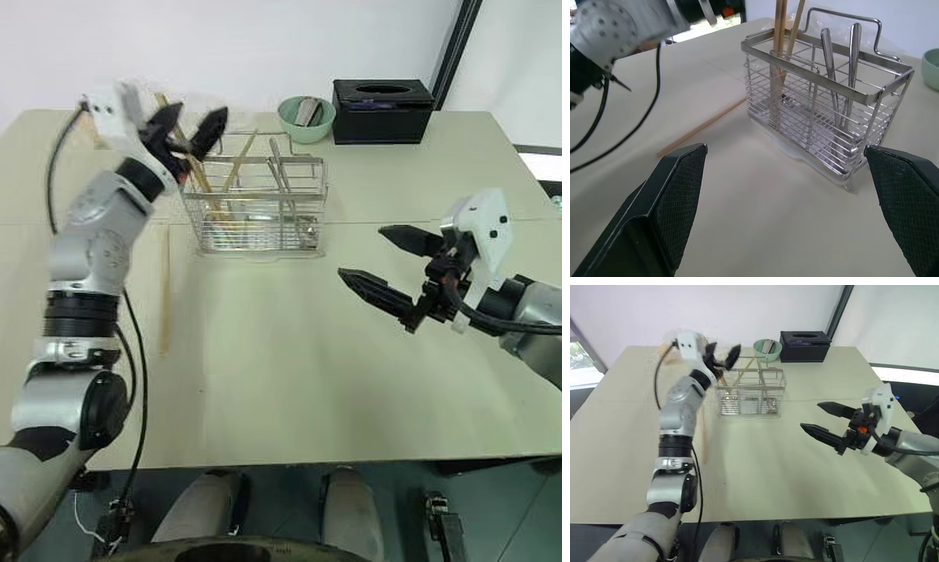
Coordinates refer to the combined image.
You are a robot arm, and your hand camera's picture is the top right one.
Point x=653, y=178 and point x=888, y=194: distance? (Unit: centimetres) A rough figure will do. 8 cm.
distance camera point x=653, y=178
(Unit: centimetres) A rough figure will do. 7 cm.
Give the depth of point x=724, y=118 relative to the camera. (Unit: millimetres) 422 mm.
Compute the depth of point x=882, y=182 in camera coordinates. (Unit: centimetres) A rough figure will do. 9 cm.
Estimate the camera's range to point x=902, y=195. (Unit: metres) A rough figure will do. 0.07 m.
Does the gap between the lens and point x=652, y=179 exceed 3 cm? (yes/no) Yes.
